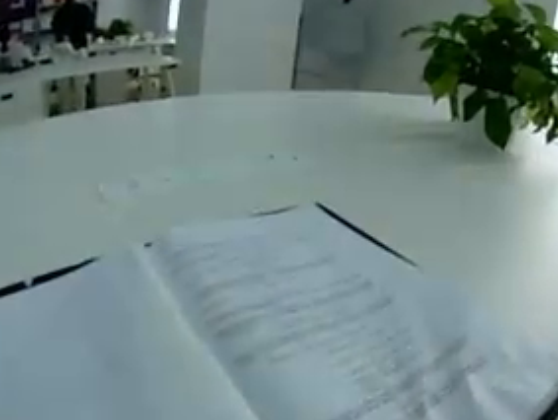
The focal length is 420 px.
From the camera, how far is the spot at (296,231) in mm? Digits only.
379
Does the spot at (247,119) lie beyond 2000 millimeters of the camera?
Nope.
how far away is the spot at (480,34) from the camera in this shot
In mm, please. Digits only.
741
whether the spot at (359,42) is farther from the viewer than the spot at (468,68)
Yep.
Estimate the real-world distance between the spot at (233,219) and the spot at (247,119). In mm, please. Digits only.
455
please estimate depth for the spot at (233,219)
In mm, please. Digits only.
410
